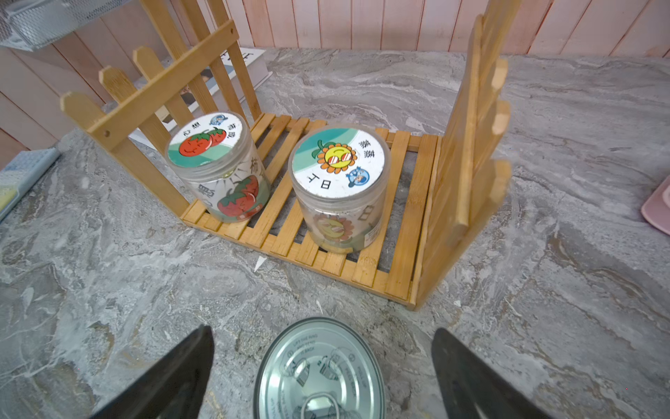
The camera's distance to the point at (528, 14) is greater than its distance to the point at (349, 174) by 21.8 centimetres.
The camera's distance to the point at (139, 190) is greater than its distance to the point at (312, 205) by 18.4 centimetres.
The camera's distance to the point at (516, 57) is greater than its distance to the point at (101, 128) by 21.5 centimetres.
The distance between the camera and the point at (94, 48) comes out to 52.6 centimetres.
